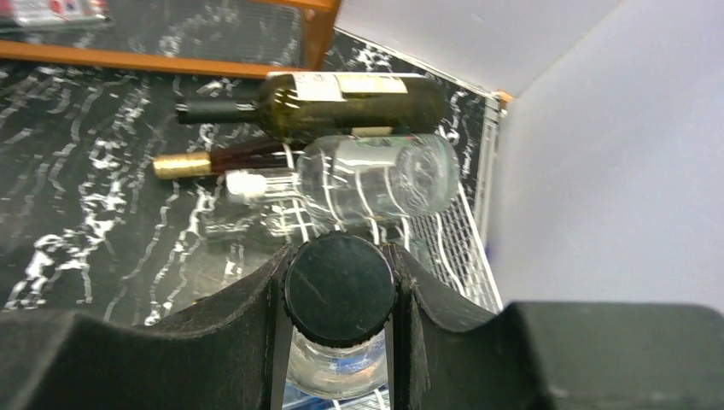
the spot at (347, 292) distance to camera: 9.3cm
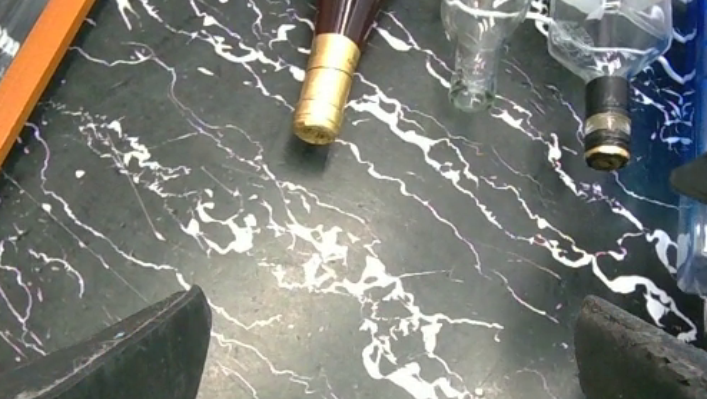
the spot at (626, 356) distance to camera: 11.1cm
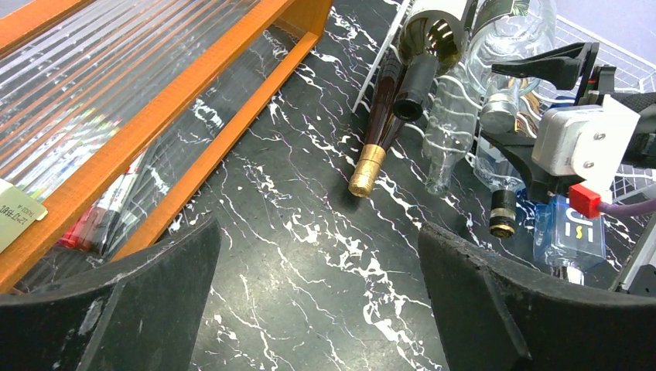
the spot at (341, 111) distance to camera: 48.9cm
